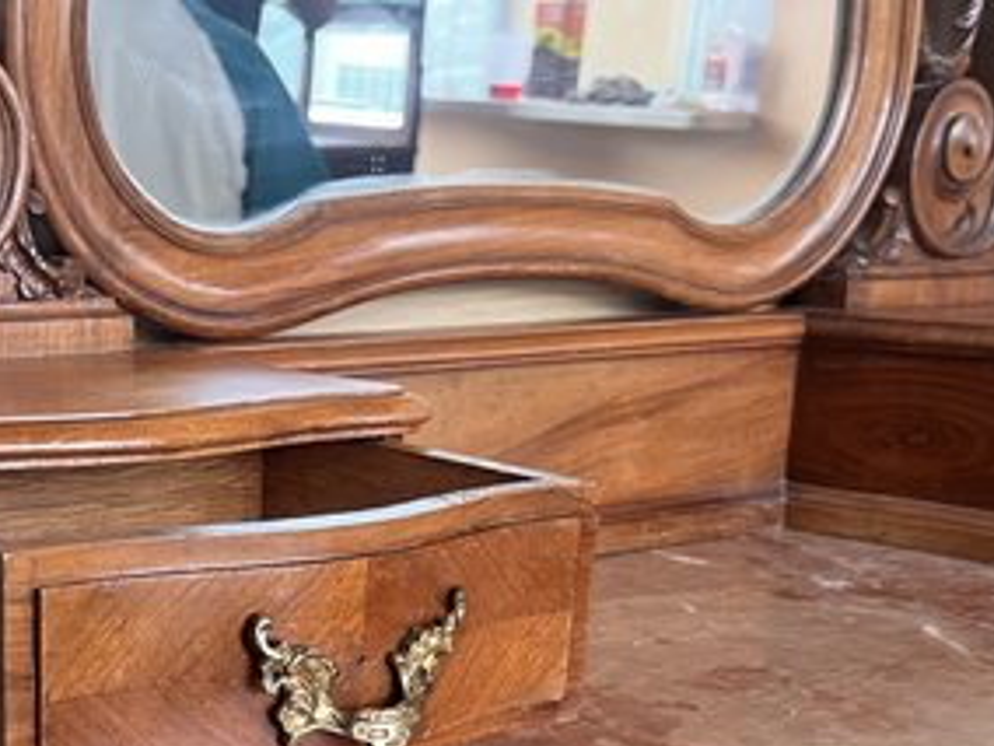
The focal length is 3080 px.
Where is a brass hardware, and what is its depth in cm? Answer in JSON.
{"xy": [323, 674], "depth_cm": 128.7}
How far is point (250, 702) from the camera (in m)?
1.28
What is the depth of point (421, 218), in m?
1.81
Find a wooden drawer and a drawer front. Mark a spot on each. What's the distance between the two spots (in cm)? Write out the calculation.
Wooden drawer: at (176, 635), depth ~ 125.0 cm
Drawer front: at (355, 611), depth ~ 129.4 cm
Offset in the image plane ~ 7.5 cm
Depth offset = 129.4 - 125.0 = 4.4 cm
Total distance = sqrt(offset in the image plane**2 + depth offset**2) = sqrt(7.5**2 + 4.4**2) = 8.7 cm
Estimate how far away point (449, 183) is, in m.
1.82
